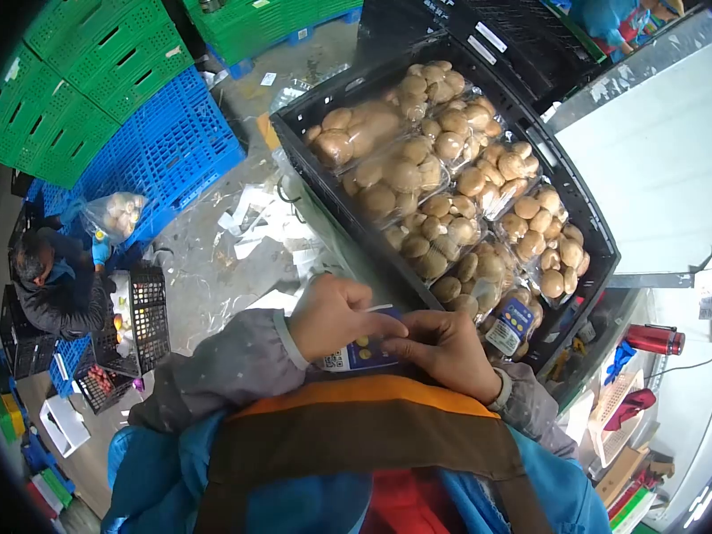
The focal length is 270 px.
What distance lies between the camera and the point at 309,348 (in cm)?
23.2

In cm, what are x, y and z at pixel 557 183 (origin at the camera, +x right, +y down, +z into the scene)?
(40.6, -16.9, 42.5)

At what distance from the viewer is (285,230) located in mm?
1257

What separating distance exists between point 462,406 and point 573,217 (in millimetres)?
493

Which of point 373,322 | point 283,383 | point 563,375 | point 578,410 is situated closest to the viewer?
point 283,383

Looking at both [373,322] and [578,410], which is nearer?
[373,322]

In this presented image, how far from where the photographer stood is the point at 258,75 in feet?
4.170

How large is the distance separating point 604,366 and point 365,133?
899mm

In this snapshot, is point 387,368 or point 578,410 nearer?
point 387,368

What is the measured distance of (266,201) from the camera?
123.3cm

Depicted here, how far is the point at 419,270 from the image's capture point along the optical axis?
415 millimetres

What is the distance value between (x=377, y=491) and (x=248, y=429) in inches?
4.03

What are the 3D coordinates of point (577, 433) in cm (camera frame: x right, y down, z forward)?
(62.7, 49.4, 47.8)

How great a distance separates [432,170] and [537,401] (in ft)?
1.173

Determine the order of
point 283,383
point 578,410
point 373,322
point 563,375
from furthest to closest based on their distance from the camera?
point 563,375
point 578,410
point 373,322
point 283,383

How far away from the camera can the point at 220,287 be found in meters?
1.233

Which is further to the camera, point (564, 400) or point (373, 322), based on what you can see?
point (564, 400)

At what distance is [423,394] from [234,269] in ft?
3.966

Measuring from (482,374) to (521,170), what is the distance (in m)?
0.364

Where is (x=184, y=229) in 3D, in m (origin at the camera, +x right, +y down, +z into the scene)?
(-0.901, -0.189, 1.219)

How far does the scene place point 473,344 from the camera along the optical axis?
23.3cm

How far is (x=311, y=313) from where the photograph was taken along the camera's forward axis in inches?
9.29

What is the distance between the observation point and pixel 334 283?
0.798 feet
